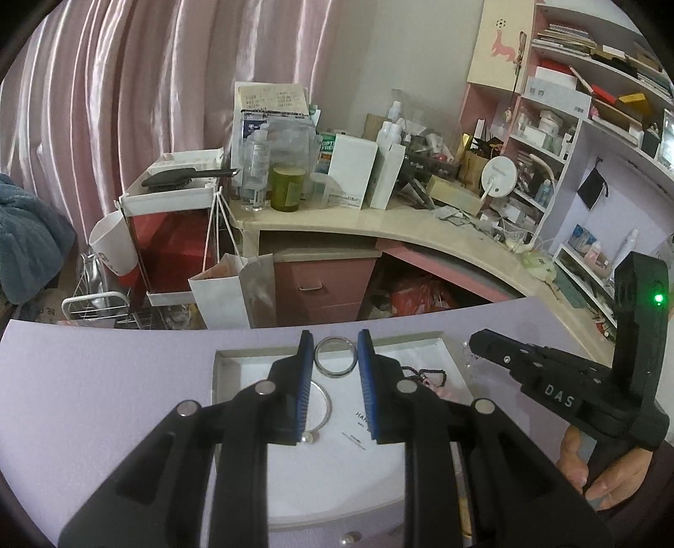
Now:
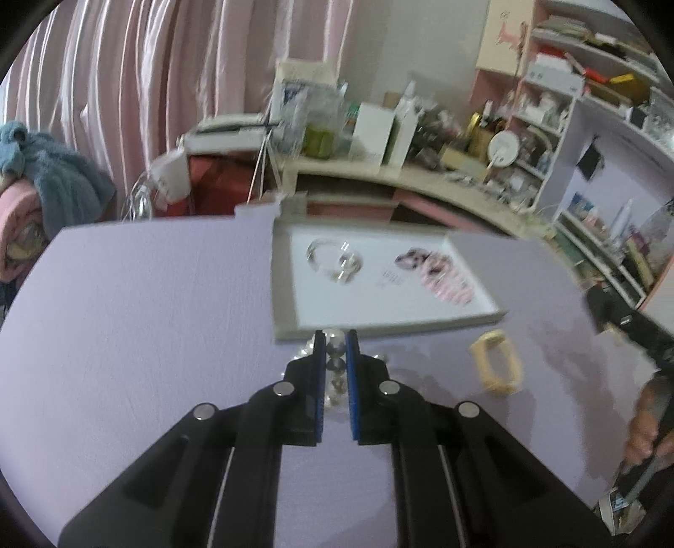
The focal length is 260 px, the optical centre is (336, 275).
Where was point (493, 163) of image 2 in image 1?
[487, 193]
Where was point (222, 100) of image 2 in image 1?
[178, 134]
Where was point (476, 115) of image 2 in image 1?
[467, 136]
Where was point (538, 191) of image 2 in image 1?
[537, 224]
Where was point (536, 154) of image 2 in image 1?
[535, 182]
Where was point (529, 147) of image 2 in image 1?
[527, 172]
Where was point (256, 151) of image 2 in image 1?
[207, 209]
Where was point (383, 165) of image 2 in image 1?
[364, 209]
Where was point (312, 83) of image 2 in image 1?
[278, 111]
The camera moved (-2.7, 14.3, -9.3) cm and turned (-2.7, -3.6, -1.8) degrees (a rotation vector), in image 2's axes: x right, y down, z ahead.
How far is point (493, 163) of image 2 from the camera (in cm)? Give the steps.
Match in image 1: (487, 193)
Lens distortion: too large to triangulate
Estimated depth ~ 87.5 cm
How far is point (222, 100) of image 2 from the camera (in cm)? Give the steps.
Match in image 1: (178, 134)
Lens distortion: too large to triangulate
Estimated depth ~ 68.9 cm
